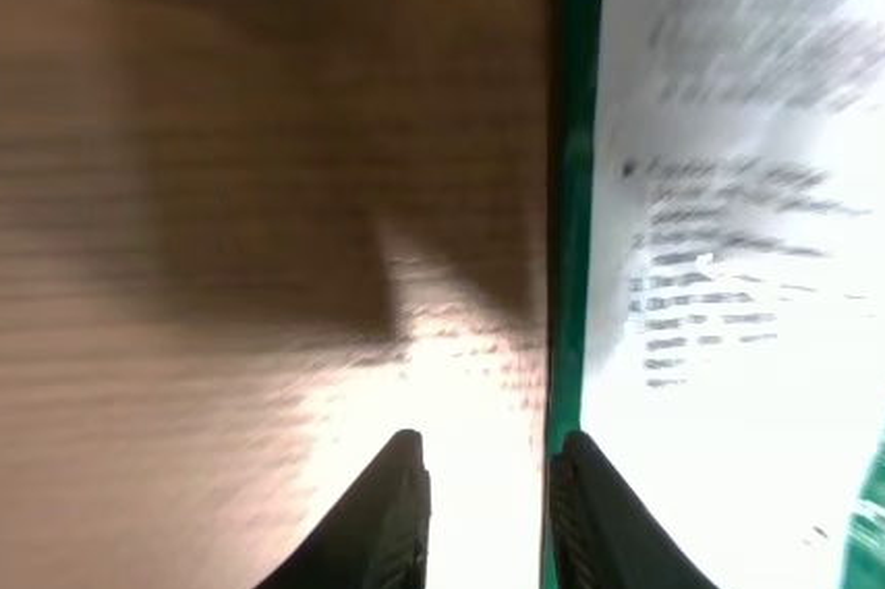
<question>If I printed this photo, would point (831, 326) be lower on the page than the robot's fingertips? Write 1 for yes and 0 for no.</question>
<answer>0</answer>
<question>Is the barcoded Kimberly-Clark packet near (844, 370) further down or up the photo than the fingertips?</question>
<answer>up</answer>
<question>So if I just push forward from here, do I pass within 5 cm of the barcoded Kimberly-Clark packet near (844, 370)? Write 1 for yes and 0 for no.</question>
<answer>0</answer>
